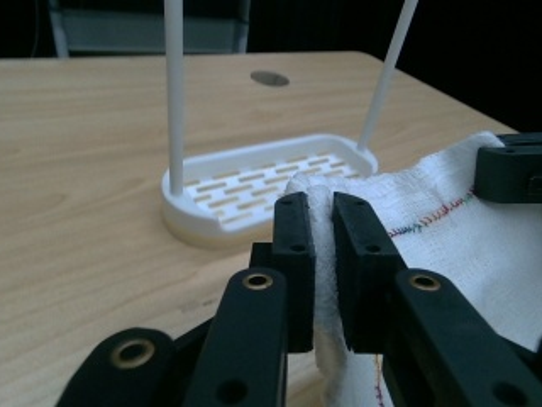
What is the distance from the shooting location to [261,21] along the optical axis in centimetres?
214.4

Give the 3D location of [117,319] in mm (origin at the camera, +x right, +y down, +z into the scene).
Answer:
(-73, 56, 178)

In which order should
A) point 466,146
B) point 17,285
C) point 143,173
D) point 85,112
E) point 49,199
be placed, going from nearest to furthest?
point 466,146 < point 17,285 < point 49,199 < point 143,173 < point 85,112

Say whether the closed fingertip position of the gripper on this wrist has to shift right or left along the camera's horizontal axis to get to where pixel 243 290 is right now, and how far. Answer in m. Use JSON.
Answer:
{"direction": "left", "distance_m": 0.018}

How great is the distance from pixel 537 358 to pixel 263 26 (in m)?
2.37

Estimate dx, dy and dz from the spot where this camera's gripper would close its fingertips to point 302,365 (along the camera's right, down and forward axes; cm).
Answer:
(0.2, 6.9, 6.1)

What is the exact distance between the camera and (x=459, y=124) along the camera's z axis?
448 millimetres

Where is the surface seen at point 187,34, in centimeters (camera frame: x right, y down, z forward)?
(-36.3, -73.4, 160.9)

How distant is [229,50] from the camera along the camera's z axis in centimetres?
174.4

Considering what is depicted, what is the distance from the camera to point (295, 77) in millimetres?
480

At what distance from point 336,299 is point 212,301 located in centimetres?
11.8

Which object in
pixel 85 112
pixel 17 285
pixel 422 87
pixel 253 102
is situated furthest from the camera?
pixel 422 87

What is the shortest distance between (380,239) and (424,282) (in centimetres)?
1.4

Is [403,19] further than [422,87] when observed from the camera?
No

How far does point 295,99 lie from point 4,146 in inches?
11.04

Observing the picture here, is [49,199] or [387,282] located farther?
[49,199]

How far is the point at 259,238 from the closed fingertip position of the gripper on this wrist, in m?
0.12

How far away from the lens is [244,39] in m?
1.69

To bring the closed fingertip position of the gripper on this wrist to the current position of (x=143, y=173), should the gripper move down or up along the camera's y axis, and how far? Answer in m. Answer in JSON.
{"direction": "up", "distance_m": 0.029}

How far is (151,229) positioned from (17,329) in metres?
0.08

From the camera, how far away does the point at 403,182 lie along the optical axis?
140 millimetres

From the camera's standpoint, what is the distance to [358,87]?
0.49 meters

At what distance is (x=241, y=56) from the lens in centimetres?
50.5

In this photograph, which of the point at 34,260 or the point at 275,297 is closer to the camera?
the point at 275,297

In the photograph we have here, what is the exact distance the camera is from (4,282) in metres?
0.18

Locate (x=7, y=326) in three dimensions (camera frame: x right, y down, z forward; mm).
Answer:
(-118, 55, 168)

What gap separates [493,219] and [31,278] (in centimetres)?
21.8
